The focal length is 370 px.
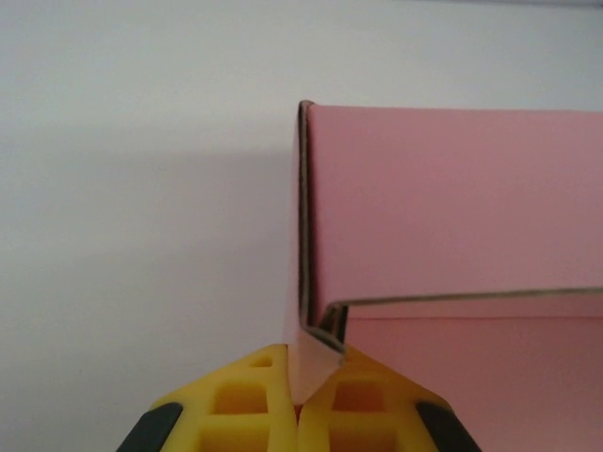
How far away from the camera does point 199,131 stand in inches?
10.40

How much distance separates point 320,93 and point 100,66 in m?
0.172

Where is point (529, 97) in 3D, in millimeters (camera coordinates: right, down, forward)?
(228, -127, 362)

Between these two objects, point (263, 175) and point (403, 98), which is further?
point (403, 98)

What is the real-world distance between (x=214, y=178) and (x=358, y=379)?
197 millimetres

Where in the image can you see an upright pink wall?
[452, 208]

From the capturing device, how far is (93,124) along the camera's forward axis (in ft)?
0.820

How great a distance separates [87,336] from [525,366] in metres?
0.200

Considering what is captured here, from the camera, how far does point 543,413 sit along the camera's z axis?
13.9 centimetres

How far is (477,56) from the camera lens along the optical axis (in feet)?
1.254

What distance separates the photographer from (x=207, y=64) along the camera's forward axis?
301 millimetres

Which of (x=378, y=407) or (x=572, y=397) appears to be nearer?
(x=378, y=407)

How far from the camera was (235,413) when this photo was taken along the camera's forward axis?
7.2 cm

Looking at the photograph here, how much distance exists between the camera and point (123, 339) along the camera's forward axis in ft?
0.615

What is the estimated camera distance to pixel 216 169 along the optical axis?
250mm

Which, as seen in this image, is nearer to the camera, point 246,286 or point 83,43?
point 246,286

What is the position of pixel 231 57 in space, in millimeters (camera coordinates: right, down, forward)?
(-56, -142, 310)

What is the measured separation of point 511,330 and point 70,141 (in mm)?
271
